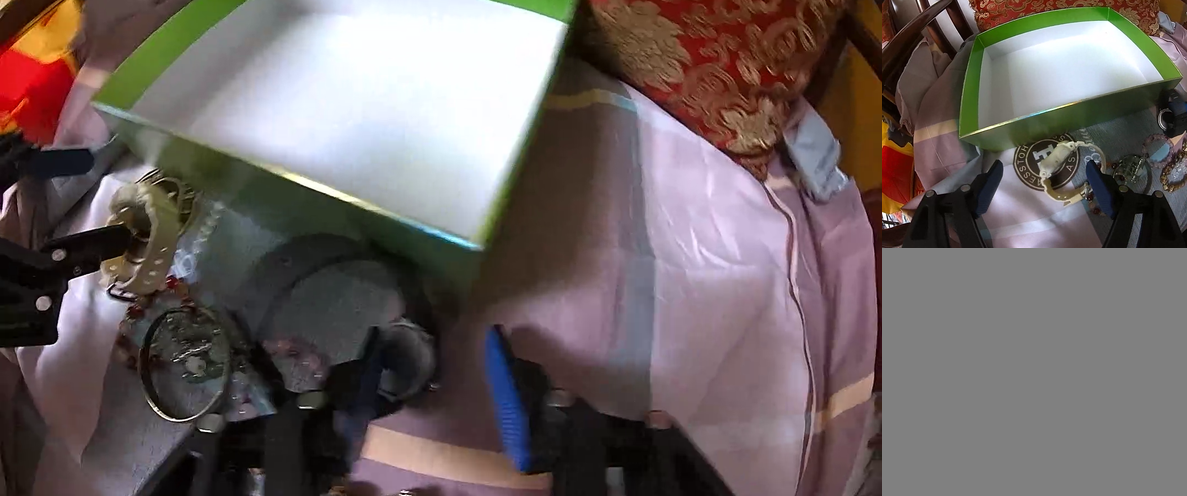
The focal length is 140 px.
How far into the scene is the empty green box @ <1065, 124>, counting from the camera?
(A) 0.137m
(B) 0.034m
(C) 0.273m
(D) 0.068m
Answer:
A
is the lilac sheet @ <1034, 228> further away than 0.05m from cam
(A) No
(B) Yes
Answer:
B
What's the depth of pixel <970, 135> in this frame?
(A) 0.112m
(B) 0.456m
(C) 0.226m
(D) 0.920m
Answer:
A
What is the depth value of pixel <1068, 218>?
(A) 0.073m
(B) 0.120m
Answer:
B
